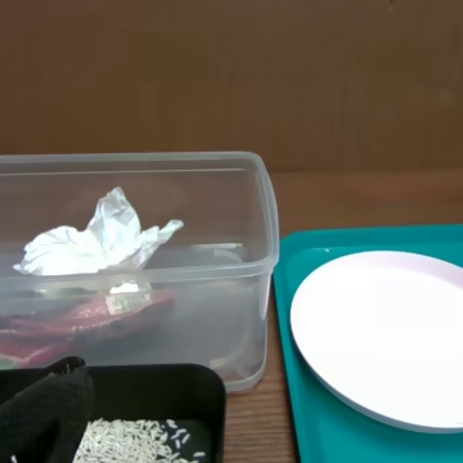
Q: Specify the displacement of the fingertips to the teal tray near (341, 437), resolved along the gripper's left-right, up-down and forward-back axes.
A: Travel 1.2 in to the right, 6.3 in down and 4.3 in forward.
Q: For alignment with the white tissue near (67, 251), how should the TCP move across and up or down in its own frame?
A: The sideways and vertical offset from the gripper's axis to the white tissue near (67, 251) is 7.3 in to the left and 3.6 in down.
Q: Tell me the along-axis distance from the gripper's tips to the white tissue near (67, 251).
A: 8.9 in forward.
